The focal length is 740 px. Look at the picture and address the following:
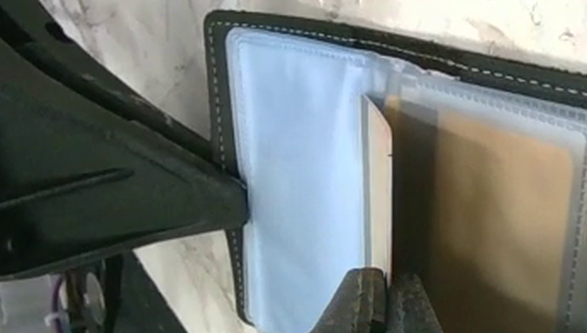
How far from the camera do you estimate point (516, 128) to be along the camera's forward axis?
0.442 ft

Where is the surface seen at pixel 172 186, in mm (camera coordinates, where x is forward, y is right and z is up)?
(225, -35, -6)

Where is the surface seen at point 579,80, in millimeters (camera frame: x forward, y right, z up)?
(126, 51, 16)

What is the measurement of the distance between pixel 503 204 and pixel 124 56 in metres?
0.247

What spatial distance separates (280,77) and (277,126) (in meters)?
0.014

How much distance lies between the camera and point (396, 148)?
0.556 feet

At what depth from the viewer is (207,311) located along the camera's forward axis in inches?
12.15

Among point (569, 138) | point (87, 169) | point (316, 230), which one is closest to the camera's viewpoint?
point (569, 138)

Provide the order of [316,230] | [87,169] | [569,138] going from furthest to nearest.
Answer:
[87,169]
[316,230]
[569,138]

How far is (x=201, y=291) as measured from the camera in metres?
0.313

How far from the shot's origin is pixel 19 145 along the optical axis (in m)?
0.228

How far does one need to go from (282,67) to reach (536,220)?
89 mm

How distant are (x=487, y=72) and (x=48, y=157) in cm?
13.8

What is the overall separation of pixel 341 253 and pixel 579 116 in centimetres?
8.4

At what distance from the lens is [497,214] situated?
144 mm

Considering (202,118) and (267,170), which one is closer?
(267,170)

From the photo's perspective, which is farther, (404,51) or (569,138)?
(404,51)

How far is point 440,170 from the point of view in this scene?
157 mm

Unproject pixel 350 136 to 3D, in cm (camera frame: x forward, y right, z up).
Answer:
(17.9, 1.4, 0.7)

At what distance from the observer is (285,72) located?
198 mm

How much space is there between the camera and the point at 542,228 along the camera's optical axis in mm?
134

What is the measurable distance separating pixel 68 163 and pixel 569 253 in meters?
0.152

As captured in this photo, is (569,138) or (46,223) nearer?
(569,138)
